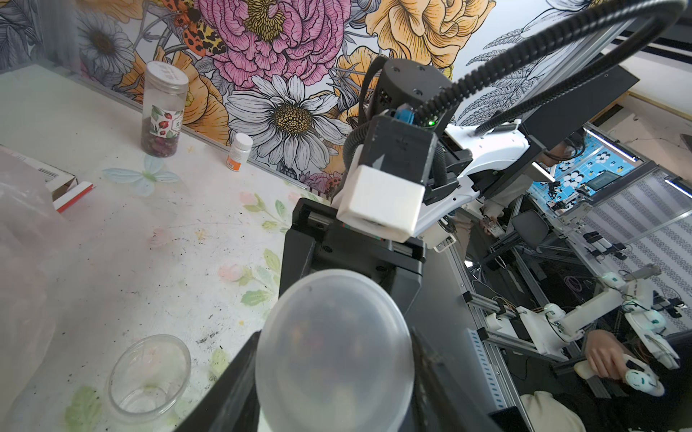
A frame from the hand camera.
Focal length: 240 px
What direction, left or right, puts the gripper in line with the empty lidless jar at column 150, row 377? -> Left for the empty lidless jar at column 150, row 377.
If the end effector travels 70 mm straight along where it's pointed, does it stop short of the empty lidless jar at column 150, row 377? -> No.
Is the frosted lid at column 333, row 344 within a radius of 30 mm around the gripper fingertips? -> Yes.
